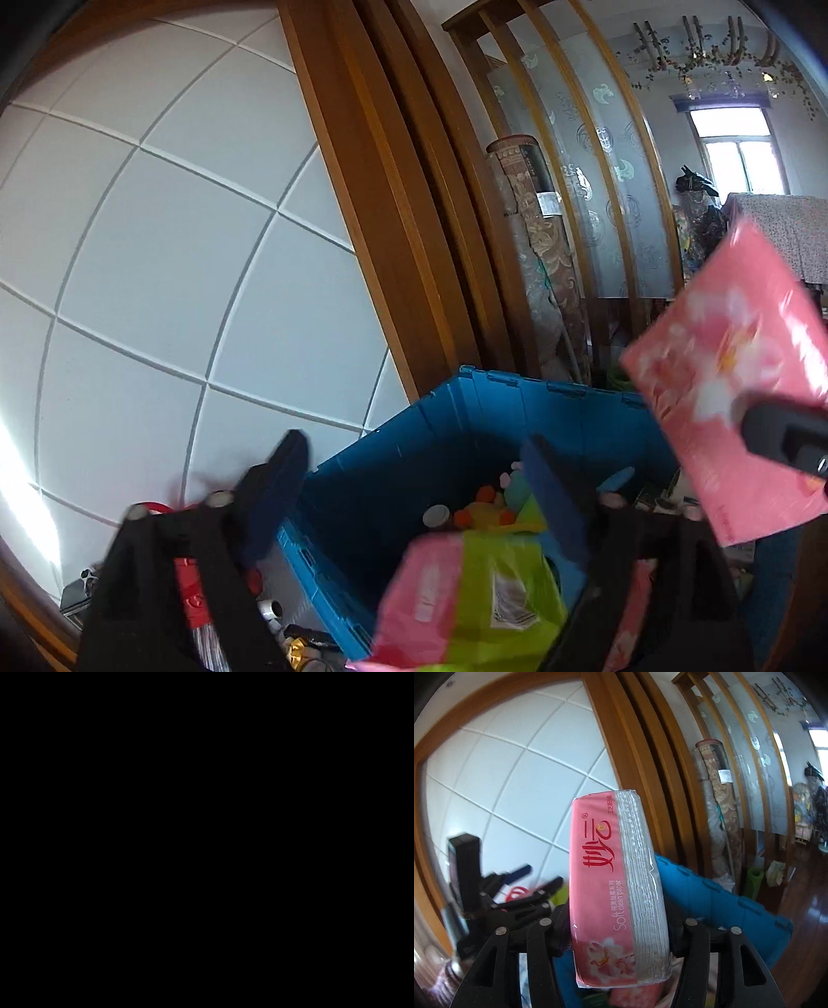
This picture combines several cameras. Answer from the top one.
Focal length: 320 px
Operator: what is distance of point [218, 174] to the camera
(in millimeters) No need to be exact. Just the number.
Robot: 540
Operator: Tell me the distance between the camera and the rolled carpet at [543, 248]. (in millimeters) No need to be exact. Just the number.
Robot: 1026
Operator: Who's farther from the camera here, point [611, 442] or the white tiled wall at [155, 259]?
Robot: white tiled wall at [155, 259]
Operator: Depth reading at the blue crate at [466, 414] (millimeters)? No need to be exact. Just the number.
Robot: 575
